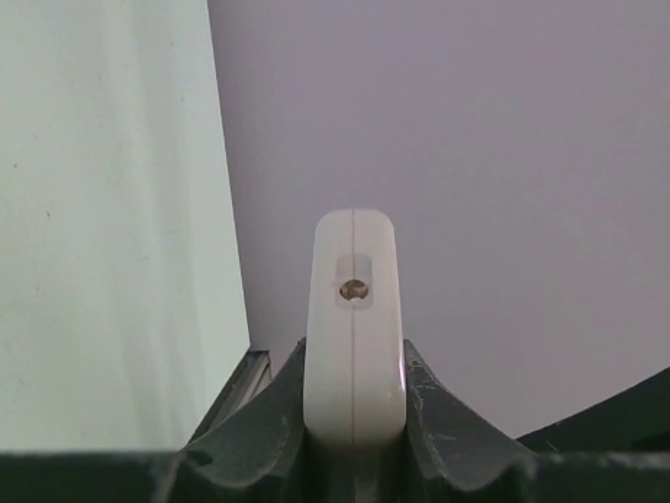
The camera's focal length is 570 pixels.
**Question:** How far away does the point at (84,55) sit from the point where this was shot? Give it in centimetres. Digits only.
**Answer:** 35.8

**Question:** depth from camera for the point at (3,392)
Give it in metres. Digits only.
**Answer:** 0.261

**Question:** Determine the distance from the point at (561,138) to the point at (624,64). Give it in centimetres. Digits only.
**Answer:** 11.2

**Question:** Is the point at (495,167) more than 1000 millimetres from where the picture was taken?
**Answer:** Nope

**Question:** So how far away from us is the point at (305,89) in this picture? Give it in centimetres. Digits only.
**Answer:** 71.6

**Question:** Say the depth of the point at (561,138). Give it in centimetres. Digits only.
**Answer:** 69.1

